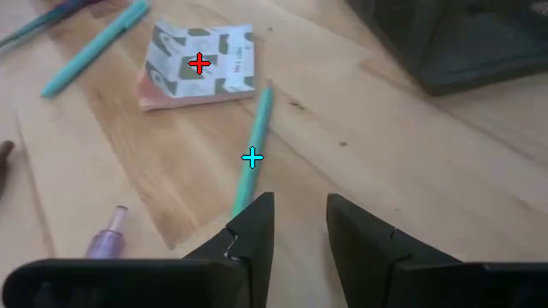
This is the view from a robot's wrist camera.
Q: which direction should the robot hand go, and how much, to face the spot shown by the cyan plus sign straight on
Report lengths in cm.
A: 2.3 cm to the left / 0.3 cm up
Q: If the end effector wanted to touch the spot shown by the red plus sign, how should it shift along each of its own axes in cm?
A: 6.4 cm to the left / 4.8 cm up / 10.9 cm forward
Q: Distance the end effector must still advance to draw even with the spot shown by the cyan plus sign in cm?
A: 4.3 cm
